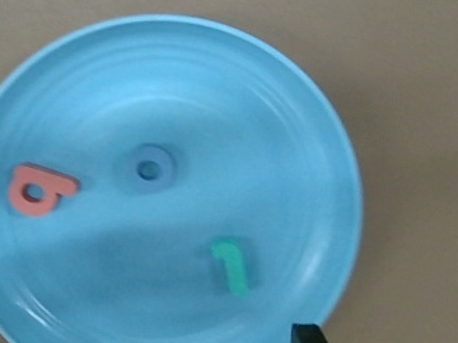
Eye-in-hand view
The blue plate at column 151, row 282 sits 5 inches from the gripper's fingertips.
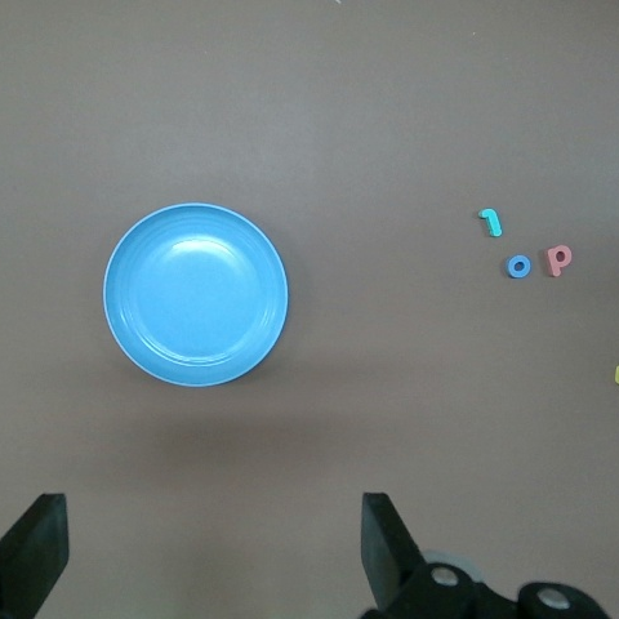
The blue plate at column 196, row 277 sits 16 inches from the gripper's fingertips.
